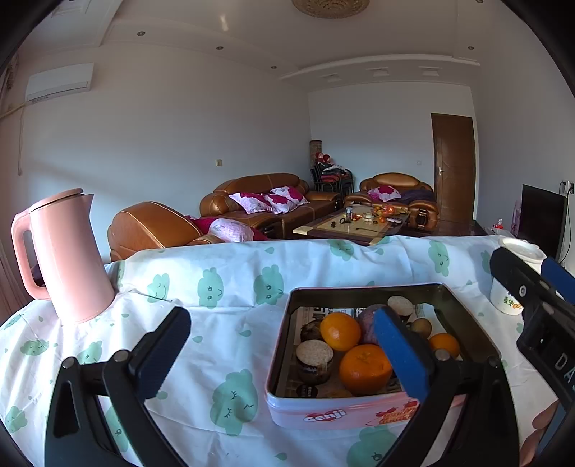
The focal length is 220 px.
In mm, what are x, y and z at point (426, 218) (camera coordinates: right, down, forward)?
(2149, -406, 2717)

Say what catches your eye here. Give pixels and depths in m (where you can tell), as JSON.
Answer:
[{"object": "white cloth", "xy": [223, 323], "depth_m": 0.260}, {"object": "pink tin box", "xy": [325, 413], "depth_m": 0.115}, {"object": "pink kettle", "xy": [67, 257]}]

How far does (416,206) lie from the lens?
2.789 metres

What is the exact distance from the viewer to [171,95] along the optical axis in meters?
1.935

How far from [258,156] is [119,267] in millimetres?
3286

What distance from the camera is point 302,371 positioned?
0.171 m

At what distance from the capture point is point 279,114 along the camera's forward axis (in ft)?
11.554

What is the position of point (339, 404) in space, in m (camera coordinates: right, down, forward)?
(0.038, 0.102, 0.111)

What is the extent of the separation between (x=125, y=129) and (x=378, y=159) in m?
4.179

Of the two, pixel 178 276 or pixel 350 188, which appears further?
pixel 350 188

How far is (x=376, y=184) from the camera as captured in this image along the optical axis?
3.649m

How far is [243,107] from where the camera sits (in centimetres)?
285.2

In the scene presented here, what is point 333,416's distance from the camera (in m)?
0.116

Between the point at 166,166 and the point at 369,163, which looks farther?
the point at 369,163

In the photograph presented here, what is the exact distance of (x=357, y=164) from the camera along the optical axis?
4065 mm

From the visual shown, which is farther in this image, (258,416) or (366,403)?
(258,416)

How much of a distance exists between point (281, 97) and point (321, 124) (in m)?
1.157

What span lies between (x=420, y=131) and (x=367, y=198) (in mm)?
1903
